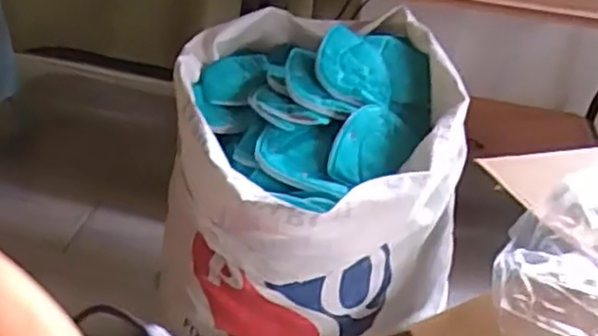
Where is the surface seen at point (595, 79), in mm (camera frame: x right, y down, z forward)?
(659, -200, 1643)

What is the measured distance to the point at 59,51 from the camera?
1922 millimetres

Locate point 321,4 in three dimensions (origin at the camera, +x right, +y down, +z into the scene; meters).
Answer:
(0.049, -0.365, 1.544)

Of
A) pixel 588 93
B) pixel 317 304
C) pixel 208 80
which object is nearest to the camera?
pixel 317 304

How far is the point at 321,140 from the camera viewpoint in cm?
81.4

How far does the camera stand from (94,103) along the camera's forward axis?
1899 millimetres

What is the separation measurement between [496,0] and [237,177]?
96.7 cm

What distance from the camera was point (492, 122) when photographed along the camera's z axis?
1837mm

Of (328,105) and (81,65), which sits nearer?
(328,105)

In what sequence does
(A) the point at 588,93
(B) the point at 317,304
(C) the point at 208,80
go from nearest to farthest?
(B) the point at 317,304 < (C) the point at 208,80 < (A) the point at 588,93

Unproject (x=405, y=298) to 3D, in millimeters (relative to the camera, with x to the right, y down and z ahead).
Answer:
(131, 164, 896)

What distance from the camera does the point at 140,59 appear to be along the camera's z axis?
1928 mm

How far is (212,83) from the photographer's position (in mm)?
882

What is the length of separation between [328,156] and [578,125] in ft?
3.848

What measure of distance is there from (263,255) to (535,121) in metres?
1.262

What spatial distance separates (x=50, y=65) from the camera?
193.0 cm

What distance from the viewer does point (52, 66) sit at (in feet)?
6.318

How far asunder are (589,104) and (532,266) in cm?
109.7

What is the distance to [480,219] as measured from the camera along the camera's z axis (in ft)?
5.375

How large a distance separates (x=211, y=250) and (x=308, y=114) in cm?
19.6

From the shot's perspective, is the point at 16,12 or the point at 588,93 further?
the point at 16,12

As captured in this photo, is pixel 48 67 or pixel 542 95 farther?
pixel 48 67

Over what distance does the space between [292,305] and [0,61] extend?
3.248 feet
